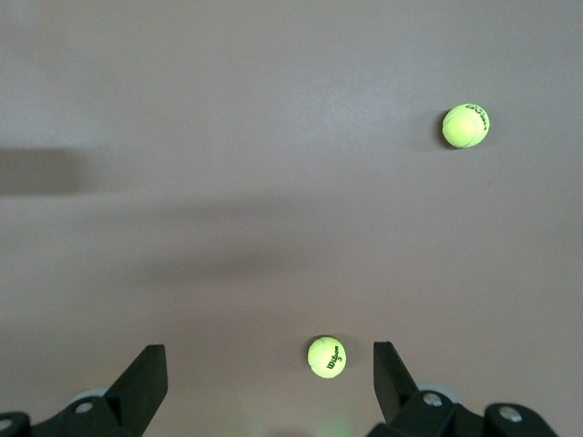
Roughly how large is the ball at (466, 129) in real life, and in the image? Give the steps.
Physical size: about 6.4 cm
Edges: (466, 104), (466, 147)
Apparent size = 147 - 104 = 43 px
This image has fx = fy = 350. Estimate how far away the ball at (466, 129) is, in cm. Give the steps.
Distance from the camera = focal length * physical size / apparent size = 350 * 6.4 / 43 = 52.1 cm
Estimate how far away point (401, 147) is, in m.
0.588
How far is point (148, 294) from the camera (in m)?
0.645
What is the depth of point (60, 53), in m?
0.570
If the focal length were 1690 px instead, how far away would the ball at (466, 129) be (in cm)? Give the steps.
Distance from the camera = focal length * physical size / apparent size = 1690 * 6.4 / 43 = 251.5 cm
